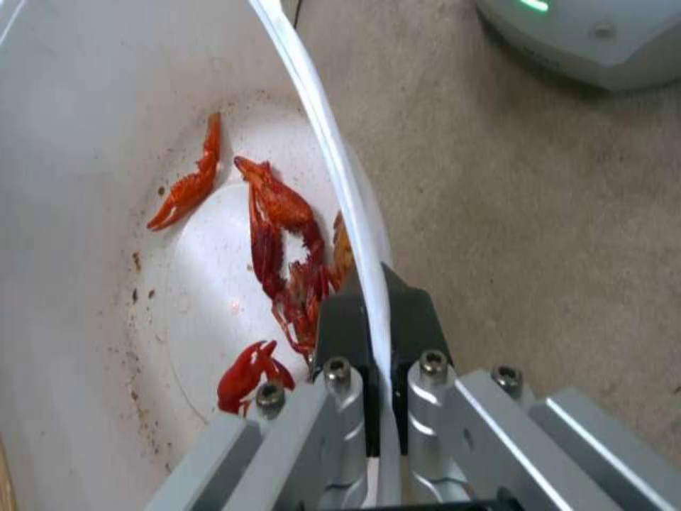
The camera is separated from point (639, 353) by 56.4 cm.
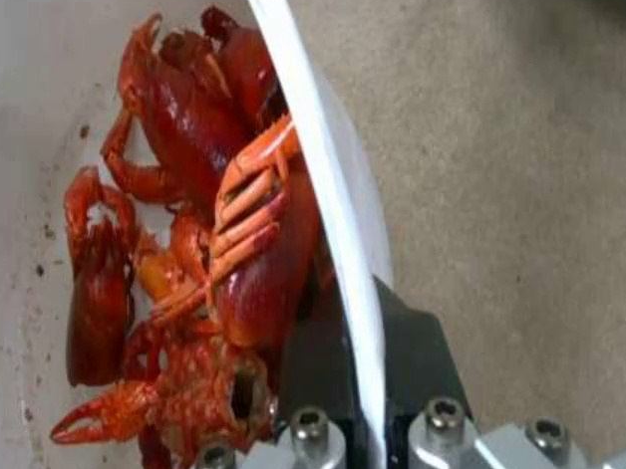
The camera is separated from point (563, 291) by 65.9 cm.
